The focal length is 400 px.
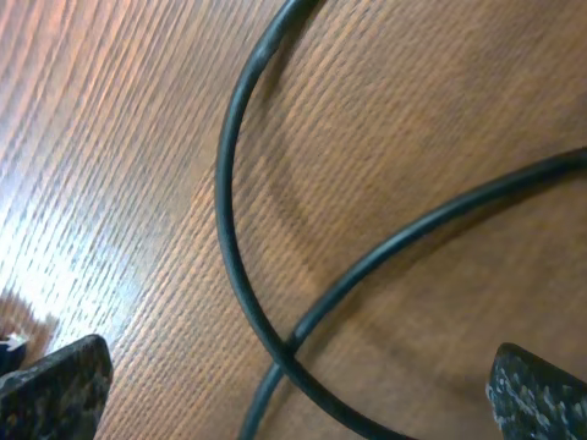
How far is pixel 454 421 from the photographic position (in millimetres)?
141

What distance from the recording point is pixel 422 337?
5.37 inches

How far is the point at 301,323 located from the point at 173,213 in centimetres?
6.0

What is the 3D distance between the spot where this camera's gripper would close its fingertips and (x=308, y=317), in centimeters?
4.2

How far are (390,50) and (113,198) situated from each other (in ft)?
0.355

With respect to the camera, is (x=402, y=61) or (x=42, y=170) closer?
(x=402, y=61)

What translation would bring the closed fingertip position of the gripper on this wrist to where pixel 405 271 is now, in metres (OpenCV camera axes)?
(0.035, -0.016, 0.038)

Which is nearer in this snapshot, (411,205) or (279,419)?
(411,205)

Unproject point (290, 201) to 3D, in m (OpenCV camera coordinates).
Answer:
(-0.001, -0.006, 0.135)

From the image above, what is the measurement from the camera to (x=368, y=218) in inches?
5.18

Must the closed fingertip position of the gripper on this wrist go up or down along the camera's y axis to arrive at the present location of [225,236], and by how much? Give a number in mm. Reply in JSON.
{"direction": "up", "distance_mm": 28}

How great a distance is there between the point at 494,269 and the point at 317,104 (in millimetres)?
79

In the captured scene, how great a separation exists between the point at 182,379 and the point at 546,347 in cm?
13.3

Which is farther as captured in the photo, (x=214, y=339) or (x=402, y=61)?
(x=214, y=339)

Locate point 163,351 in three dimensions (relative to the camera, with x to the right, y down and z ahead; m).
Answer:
(-0.050, 0.051, 0.155)

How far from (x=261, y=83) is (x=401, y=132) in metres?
0.048

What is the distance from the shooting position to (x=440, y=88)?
0.120 meters

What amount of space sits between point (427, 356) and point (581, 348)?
0.051 metres

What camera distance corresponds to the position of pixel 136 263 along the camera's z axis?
0.491 ft

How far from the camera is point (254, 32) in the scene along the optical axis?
0.416 feet

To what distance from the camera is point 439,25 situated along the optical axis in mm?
117

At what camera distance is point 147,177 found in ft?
0.468

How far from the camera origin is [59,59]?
140 millimetres

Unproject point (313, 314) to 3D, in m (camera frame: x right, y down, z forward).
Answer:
(0.007, 0.033, 0.136)

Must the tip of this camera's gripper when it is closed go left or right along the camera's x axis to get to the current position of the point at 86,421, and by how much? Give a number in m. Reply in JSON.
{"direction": "left", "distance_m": 0.047}
